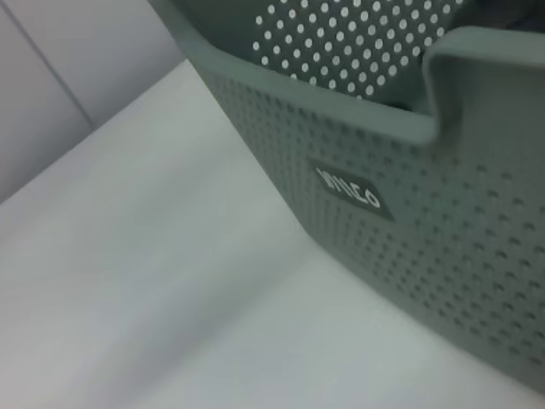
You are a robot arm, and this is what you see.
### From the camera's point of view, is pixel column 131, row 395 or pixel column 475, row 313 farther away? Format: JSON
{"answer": "pixel column 131, row 395"}

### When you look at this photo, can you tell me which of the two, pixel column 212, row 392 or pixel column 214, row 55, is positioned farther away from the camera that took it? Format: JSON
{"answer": "pixel column 212, row 392"}

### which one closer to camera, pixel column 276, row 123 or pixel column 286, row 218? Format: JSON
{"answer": "pixel column 276, row 123"}

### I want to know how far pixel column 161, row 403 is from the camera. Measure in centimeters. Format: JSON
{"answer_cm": 48.7}

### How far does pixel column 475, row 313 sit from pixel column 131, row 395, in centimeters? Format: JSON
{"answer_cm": 24.1}

